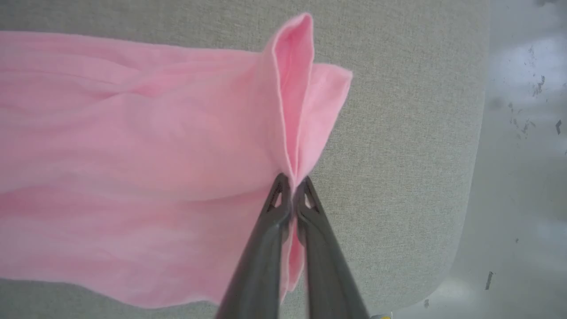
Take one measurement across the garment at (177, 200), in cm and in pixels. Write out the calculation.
Actual size ~ 17.4 cm
Endpoints: (168, 46), (183, 303)
Size in the image = sqrt((183 - 168)**2 + (303 - 46)**2) = 257 px
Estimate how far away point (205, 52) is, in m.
0.142
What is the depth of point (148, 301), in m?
0.147
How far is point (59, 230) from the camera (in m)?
0.124
